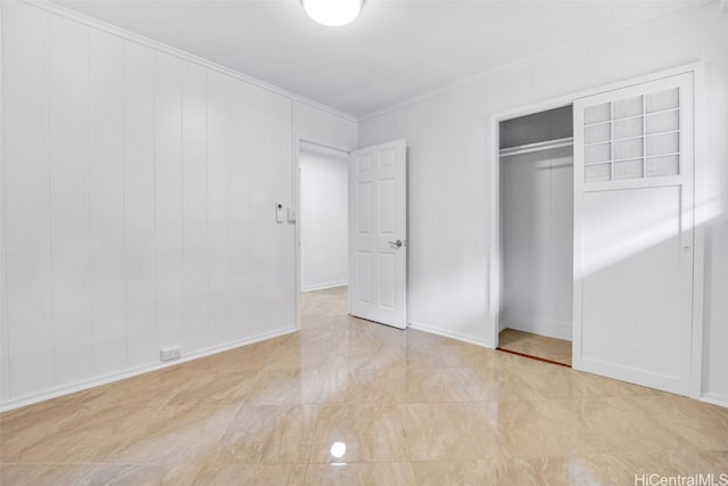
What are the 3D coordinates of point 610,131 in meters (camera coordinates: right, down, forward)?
(1.79, -0.81, 2.43)

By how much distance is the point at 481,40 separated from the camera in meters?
2.54

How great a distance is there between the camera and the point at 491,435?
175 cm

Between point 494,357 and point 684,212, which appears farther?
point 494,357

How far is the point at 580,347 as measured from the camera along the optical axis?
2.57m

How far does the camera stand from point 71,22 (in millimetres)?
2211

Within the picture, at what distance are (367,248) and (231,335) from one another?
5.77 feet

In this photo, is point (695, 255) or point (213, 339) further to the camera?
point (213, 339)

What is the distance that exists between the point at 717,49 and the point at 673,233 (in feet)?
3.78

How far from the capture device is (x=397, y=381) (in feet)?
7.83

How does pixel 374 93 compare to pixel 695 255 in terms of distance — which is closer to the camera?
pixel 695 255

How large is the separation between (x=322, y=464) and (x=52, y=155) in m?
2.48

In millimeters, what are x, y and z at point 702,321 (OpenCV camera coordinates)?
(2120, 492, 2094)

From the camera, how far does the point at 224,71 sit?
9.73 ft

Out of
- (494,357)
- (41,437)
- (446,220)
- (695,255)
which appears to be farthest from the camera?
(446,220)

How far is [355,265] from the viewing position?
4176mm

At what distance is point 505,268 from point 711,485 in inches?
97.8

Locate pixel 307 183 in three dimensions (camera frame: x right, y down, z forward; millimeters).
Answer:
(-1046, -1099, 6207)

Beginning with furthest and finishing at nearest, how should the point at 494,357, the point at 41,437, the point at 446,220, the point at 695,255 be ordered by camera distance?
the point at 446,220 → the point at 494,357 → the point at 695,255 → the point at 41,437

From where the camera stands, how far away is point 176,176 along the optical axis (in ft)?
8.87

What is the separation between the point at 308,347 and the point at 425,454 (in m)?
1.70

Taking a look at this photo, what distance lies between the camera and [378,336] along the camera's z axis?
11.3 feet

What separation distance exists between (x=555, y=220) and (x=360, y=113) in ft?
8.28
